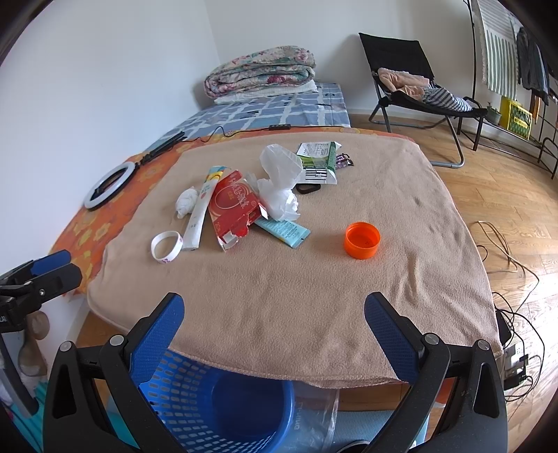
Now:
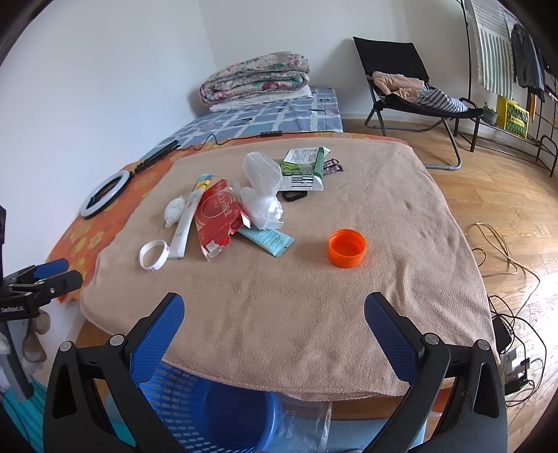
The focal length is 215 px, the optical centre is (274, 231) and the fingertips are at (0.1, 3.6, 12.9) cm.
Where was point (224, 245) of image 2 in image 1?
[242, 235]
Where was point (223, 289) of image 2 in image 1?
[241, 280]
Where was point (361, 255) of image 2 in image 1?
[376, 248]
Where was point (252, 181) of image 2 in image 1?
[270, 173]
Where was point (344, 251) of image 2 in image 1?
[360, 243]
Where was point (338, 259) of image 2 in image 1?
[354, 250]
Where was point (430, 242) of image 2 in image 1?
[438, 237]
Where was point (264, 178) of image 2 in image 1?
[283, 171]
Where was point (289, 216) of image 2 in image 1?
[304, 208]
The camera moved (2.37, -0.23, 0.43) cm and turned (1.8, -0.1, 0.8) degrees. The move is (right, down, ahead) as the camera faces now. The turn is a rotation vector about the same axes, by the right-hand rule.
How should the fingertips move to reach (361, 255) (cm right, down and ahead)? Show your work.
Same point in image 1: (376, 248)
Lens distortion: too large to triangulate
Depth by eye ≈ 23.7 cm
Right of the camera ≈ 10.2 cm
Down from the camera ≈ 2.8 cm
Offset = (right, down, depth) - fingertips = (10.2, 2.8, 23.7) - (0.1, 3.6, 12.9) = (10.1, -0.8, 10.8) cm
Between the fingers? no
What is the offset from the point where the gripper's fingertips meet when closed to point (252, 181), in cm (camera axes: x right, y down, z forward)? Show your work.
Same point in image 1: (270, 173)
Lens distortion: small
Corrected for the turn = (270, 173) rotated by (-1.8, 0.1, -0.8) degrees = (270, 180)
Parallax in x = 270 - 252 = 18 px
Pixels from centre = 270 - 274 = -4 px
Depth = (focal length × move right - pixels from centre × move ahead) / parallax = (215 × 2.37 - (-4) × 0.43) / 18 = (509.55 - (-1.72)) / 18 = 511.27 / 18 = 28.4 cm
Right of the camera ≈ -3.0 cm
Down from the camera ≈ -6.8 cm
Offset = (right, down, depth) - fingertips = (-3.0, -6.8, 28.4) - (0.1, 3.6, 12.9) = (-3.1, -10.4, 15.5) cm
Between the fingers? no
